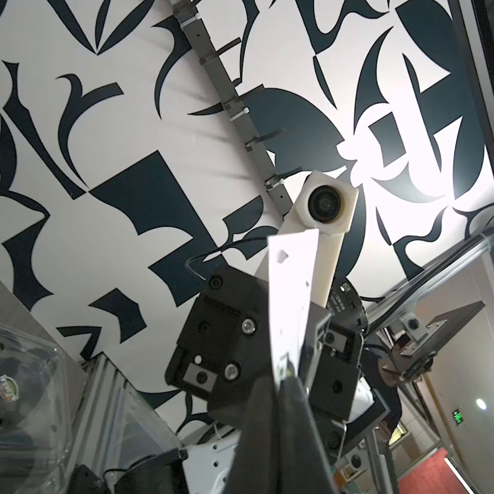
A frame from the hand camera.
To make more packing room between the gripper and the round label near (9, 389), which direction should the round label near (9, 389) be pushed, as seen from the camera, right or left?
left
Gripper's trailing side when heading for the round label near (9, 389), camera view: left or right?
right
